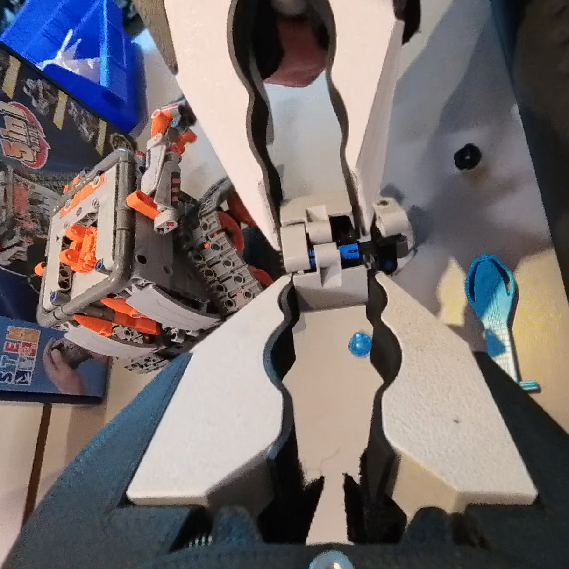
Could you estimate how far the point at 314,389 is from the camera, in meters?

Roughly 0.249 m.

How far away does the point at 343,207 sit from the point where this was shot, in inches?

Estimated at 5.1 in.

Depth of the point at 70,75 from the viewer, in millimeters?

The point at 70,75 sits about 461 mm away.

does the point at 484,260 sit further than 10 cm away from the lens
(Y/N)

Y

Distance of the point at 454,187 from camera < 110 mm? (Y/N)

N

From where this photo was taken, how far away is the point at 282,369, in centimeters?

10.6 cm, roughly.

